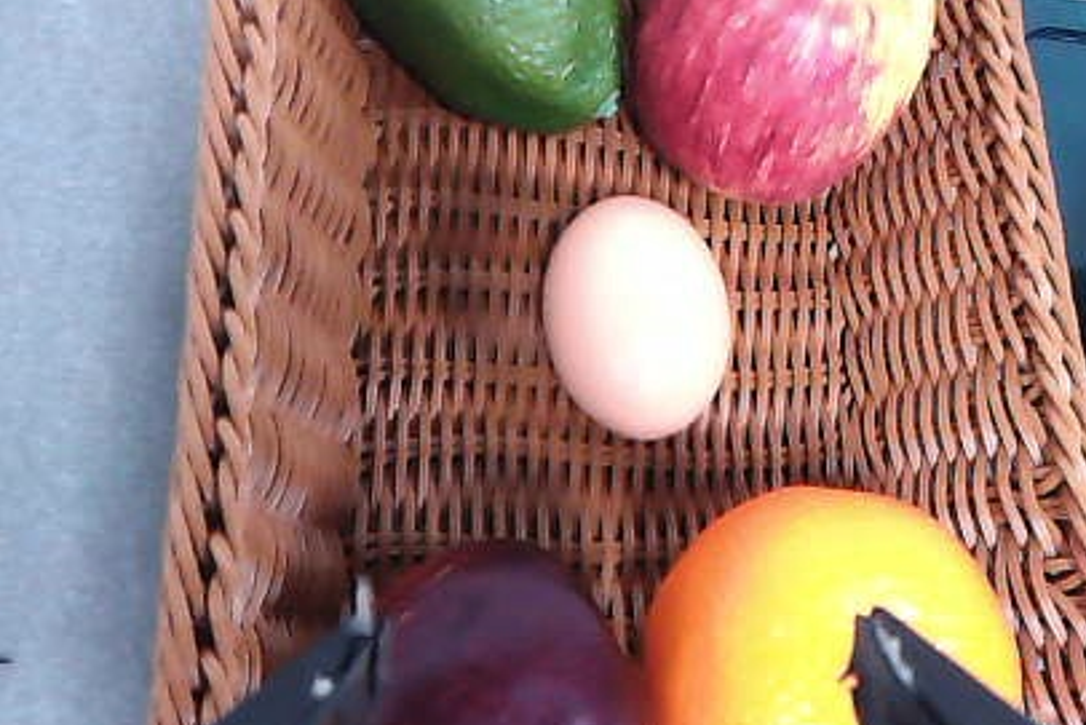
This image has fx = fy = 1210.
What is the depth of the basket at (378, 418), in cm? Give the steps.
True size ≈ 19.7 cm
Edges: (197, 232), (1066, 271)
Size in pixels = √((1066 − 197)² + (271 − 232)²) = 870 px
Depth = focal length × true size ÷ size in pixels = 1210 × 19.7 ÷ 870 = 27.4 cm
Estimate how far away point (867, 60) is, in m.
0.282
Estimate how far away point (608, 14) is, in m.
0.295
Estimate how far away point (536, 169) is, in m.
0.324
